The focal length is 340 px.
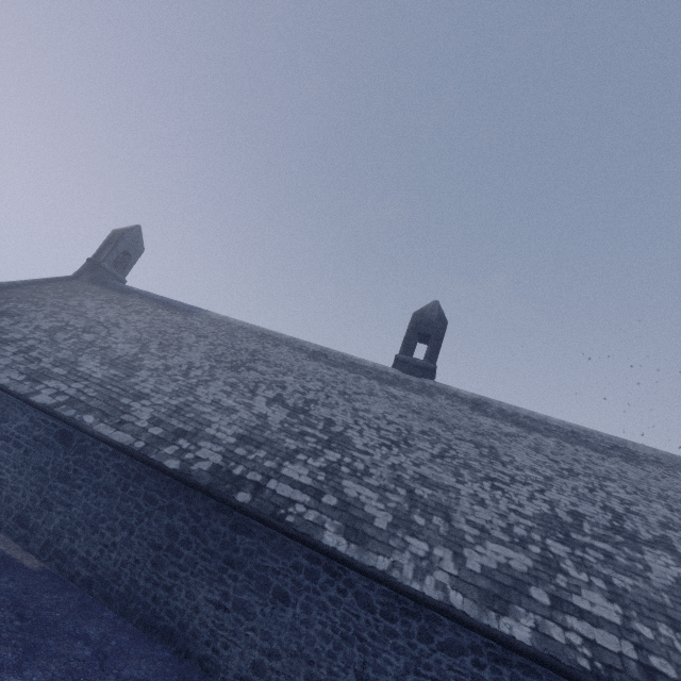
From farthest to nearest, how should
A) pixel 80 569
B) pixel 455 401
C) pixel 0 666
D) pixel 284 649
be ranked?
pixel 455 401
pixel 80 569
pixel 284 649
pixel 0 666

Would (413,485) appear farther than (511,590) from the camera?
Yes

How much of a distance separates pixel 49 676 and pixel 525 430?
44.2 ft

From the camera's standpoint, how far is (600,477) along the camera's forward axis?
1046 cm

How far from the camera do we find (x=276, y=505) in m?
7.52

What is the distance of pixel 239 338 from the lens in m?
15.7

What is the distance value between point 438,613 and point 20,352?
14545 millimetres

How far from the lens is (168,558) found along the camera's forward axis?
7.39 metres

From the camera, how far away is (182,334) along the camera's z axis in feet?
49.1

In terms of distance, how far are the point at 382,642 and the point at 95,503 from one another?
7.10m

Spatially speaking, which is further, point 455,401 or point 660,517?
point 455,401

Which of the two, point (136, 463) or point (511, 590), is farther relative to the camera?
point (136, 463)

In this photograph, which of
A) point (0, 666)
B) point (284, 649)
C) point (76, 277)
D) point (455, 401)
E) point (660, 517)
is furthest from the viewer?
point (76, 277)

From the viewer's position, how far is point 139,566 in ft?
24.3

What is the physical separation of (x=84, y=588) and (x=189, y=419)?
4114mm

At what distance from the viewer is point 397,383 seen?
14.4 m

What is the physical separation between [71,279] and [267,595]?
20.3 meters

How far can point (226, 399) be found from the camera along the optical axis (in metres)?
10.9

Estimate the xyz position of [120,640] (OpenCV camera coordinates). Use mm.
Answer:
(-4169, 5684, 6461)

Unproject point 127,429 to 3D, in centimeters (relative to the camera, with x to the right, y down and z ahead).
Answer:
(-565, 235, 902)

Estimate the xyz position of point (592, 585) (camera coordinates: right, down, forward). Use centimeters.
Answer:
(512, 499, 692)

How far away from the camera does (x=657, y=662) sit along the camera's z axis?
229 inches

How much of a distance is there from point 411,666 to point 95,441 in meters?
8.73
